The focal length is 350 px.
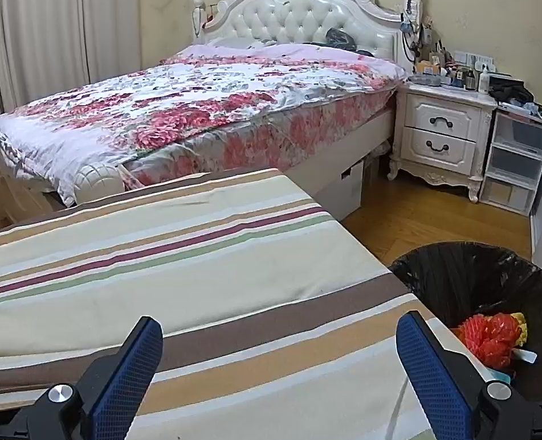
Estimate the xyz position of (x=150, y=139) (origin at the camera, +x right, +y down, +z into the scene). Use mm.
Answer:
(-250, -167, 681)

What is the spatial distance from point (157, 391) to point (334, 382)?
0.115m

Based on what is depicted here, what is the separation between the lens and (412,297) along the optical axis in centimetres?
26.0

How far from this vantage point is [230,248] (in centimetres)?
33.1

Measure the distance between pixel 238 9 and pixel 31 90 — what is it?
5.756 ft

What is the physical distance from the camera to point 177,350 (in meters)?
0.230

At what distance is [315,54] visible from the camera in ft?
5.700

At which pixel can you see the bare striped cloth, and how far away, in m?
(114,279), 0.299 m

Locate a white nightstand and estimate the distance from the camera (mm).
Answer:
[441,131], 1606 mm

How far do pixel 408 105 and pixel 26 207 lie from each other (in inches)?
72.44

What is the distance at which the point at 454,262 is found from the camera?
432 mm

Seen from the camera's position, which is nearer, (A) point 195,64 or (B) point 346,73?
(B) point 346,73

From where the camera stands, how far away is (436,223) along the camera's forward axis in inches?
59.39

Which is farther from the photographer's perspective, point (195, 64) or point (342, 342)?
point (195, 64)

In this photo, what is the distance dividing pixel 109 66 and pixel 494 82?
2.960 metres

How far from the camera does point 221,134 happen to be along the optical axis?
793 millimetres

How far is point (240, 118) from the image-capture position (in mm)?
854

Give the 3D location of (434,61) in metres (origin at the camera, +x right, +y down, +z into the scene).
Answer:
(0.941, -0.927, 1.721)

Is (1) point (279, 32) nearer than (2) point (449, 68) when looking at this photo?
No

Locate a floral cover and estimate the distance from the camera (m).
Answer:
(188, 114), 0.794 m
